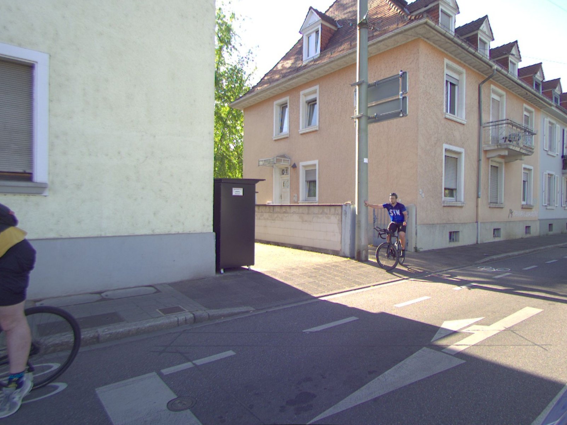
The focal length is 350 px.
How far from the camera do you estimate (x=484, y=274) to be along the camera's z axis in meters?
8.19

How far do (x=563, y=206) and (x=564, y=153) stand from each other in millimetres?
3358

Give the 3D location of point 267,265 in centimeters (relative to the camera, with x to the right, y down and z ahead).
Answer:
(-38, 121, 835)

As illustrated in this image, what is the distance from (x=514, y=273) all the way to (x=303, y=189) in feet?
33.2

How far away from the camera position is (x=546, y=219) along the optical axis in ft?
65.7

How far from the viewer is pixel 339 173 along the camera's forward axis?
1485 centimetres

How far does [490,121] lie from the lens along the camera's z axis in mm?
15279

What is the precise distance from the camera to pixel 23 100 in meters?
5.57

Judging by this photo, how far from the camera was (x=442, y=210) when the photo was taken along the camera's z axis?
42.2ft

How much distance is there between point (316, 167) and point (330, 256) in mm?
6927

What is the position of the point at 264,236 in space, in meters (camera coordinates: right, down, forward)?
(-0.68, 0.86, 13.24)

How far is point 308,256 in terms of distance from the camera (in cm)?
968

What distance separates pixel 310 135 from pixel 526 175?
1194 centimetres

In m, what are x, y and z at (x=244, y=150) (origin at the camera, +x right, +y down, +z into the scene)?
(-2.29, -3.56, 21.04)

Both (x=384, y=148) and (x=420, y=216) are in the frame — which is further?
(x=384, y=148)

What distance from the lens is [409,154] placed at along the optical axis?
12172 mm

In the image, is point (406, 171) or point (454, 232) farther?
point (454, 232)

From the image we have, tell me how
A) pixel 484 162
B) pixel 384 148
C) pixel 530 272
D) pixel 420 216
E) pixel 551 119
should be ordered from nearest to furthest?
pixel 530 272 < pixel 420 216 < pixel 384 148 < pixel 484 162 < pixel 551 119

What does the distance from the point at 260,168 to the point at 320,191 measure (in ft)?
16.7

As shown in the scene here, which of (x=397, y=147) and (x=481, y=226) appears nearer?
(x=397, y=147)

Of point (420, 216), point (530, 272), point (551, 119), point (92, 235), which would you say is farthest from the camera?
point (551, 119)

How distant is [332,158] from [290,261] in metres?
7.45

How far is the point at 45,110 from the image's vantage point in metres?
5.59
